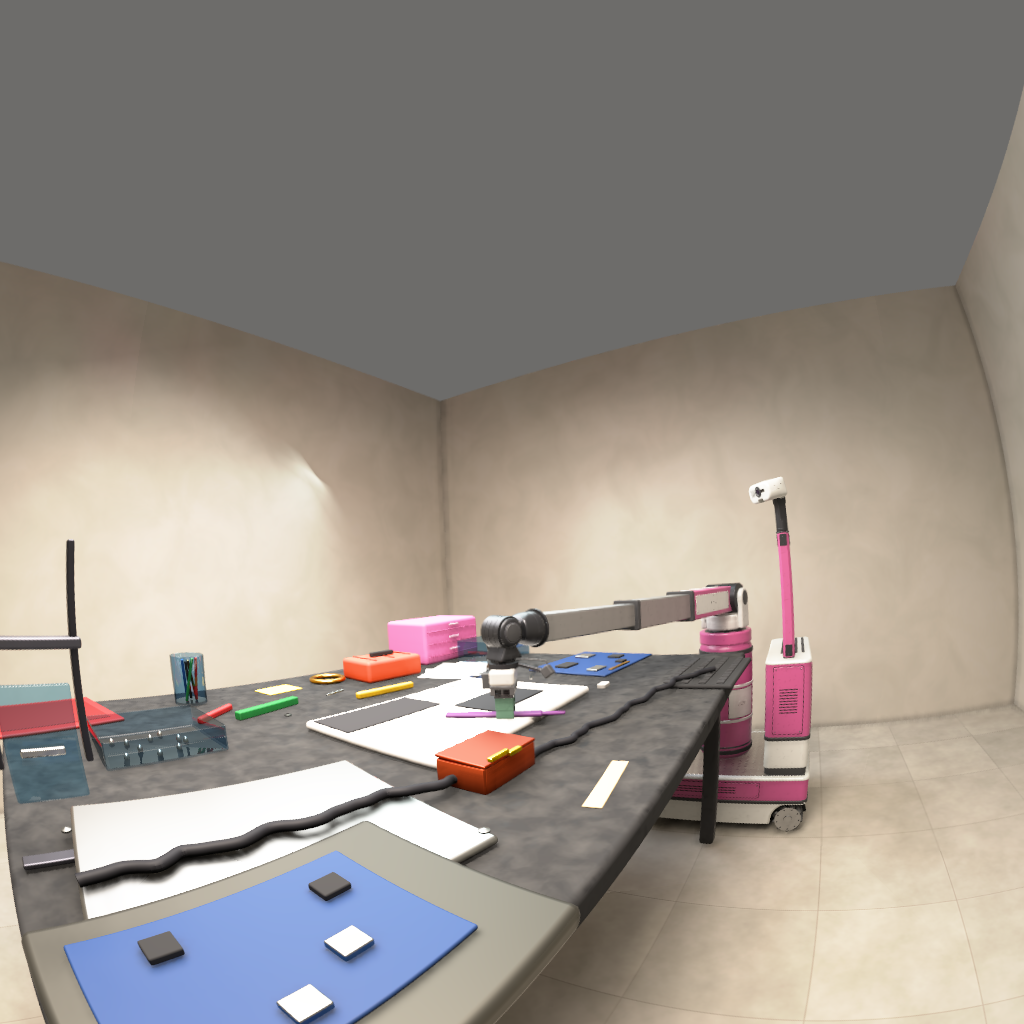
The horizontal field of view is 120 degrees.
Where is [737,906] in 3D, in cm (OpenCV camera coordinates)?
(67.8, 118.6, 102.5)

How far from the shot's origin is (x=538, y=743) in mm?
894

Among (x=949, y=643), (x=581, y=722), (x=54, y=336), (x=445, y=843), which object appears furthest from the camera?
(x=949, y=643)

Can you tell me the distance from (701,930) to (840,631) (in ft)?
6.629

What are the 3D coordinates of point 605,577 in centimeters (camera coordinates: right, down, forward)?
(62.4, 43.7, 321.0)

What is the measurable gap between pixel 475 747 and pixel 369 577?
268.1 centimetres

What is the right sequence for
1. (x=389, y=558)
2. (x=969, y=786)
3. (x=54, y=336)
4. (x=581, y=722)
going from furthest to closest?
(x=389, y=558), (x=54, y=336), (x=969, y=786), (x=581, y=722)

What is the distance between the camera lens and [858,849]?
1105mm

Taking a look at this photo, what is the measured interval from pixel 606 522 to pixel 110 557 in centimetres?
294.7

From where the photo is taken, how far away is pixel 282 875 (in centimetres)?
33.5

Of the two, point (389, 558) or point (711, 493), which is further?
point (389, 558)

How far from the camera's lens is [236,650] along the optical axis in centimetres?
234.3

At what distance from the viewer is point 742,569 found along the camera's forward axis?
272.2 cm

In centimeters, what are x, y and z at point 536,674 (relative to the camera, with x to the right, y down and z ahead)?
(8.2, 54.4, 158.1)

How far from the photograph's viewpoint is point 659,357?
3105 mm

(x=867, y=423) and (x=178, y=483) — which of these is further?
(x=867, y=423)

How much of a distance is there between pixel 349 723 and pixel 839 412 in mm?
2943

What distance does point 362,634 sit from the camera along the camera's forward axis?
3139 millimetres

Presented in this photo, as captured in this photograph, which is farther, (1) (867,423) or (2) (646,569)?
(2) (646,569)

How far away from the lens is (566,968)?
34.87 inches

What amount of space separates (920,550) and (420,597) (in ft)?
11.278

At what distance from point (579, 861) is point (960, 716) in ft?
9.665

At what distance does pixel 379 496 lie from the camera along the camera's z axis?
343.6cm
